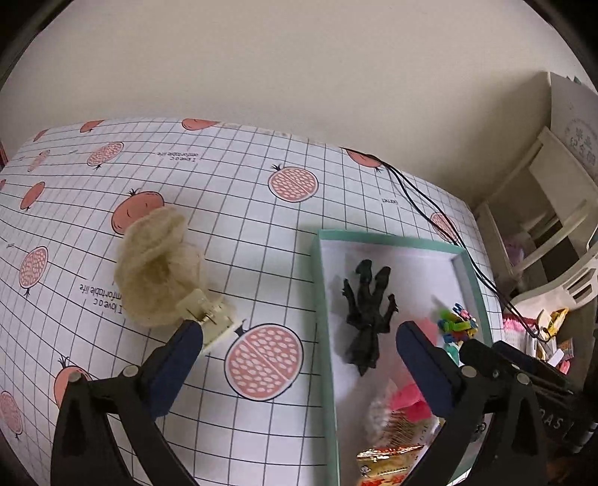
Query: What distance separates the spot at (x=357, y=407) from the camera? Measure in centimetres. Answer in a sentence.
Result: The estimated depth of the spot at (x=357, y=407) from the camera is 17 cm.
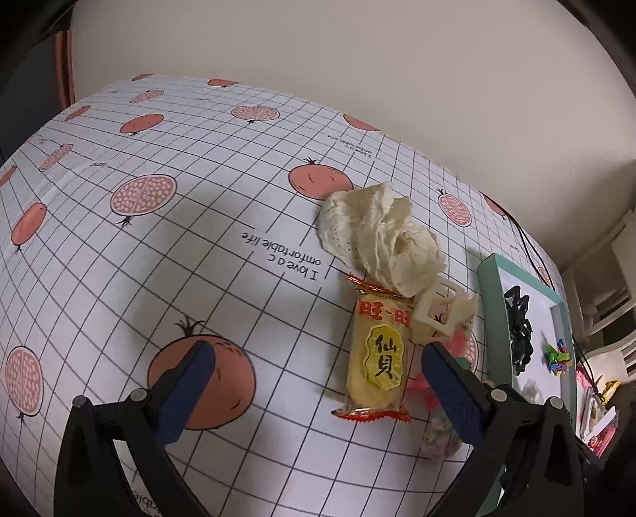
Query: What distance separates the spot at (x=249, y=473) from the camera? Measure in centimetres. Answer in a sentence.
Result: The estimated depth of the spot at (x=249, y=473) from the camera is 10 cm.
